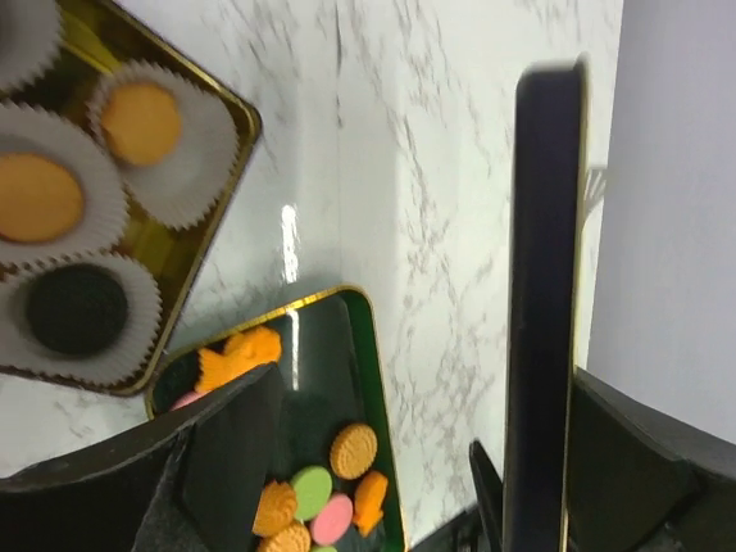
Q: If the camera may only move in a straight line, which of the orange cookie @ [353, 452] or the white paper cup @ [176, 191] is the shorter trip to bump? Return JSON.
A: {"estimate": "the white paper cup"}
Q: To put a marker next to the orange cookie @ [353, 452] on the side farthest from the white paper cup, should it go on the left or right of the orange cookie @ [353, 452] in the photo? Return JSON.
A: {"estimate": "right"}
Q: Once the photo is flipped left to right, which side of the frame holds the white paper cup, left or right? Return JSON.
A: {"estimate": "right"}
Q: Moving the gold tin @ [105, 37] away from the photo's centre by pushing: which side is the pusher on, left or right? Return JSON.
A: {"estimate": "right"}
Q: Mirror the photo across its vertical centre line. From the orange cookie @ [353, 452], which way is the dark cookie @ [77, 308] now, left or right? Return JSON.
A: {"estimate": "right"}
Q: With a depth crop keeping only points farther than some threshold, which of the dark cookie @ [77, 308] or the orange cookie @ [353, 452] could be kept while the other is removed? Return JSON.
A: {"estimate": "the orange cookie"}
